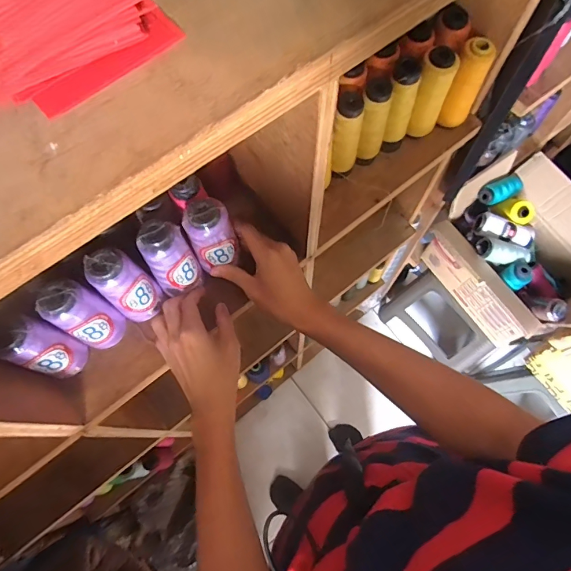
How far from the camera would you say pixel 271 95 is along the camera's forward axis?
0.24m

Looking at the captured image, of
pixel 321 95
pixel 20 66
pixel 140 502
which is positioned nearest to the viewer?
pixel 20 66

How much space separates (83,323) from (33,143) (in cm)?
22.3

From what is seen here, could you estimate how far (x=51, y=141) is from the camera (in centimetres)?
22.7

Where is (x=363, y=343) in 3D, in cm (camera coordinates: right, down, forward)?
(8.2, 6.1, 41.6)

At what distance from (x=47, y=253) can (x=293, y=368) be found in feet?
3.80

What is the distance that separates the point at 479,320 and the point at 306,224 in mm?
718

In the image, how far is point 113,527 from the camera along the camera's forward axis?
1.04 meters

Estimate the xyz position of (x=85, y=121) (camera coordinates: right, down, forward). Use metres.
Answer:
(-0.110, -0.090, 0.231)

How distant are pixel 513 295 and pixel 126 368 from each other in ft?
2.45

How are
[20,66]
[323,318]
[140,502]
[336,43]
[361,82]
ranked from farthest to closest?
[140,502] > [361,82] > [323,318] > [336,43] > [20,66]

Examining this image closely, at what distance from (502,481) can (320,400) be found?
44.54 inches

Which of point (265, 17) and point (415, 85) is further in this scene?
point (415, 85)

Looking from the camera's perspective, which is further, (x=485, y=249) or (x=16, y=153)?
(x=485, y=249)

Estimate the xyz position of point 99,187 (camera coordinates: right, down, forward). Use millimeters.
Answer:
(-97, -51, 216)

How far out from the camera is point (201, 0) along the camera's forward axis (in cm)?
26.1

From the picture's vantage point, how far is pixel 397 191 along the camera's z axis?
549 mm

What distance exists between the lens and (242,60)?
24.6cm

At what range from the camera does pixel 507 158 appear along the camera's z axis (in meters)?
0.86

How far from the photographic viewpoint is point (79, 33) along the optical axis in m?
0.22

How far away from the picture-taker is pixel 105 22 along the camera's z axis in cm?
22.6

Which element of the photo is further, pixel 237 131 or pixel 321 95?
pixel 321 95

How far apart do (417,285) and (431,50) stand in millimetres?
938
